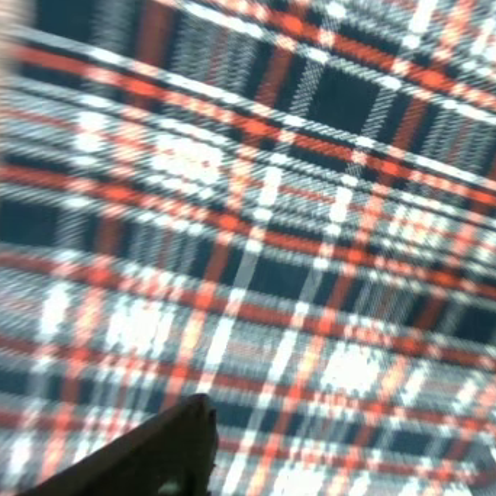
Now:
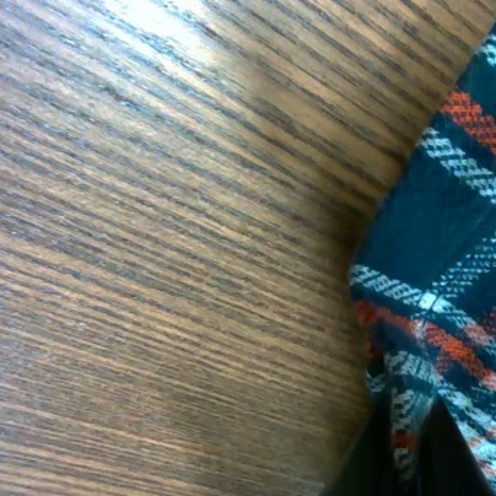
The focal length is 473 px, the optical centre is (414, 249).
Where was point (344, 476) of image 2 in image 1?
on the gripper
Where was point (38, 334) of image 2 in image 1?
out of view
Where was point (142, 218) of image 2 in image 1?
out of view
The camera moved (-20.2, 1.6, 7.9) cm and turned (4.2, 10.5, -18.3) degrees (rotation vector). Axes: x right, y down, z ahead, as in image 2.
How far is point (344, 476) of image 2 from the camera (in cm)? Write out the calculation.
In image 1: it moves with the camera, so can't triangulate
Estimated depth ≈ 6.2 cm
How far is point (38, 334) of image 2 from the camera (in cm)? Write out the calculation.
In image 1: out of view, so can't triangulate
Estimated depth ≈ 8.1 cm
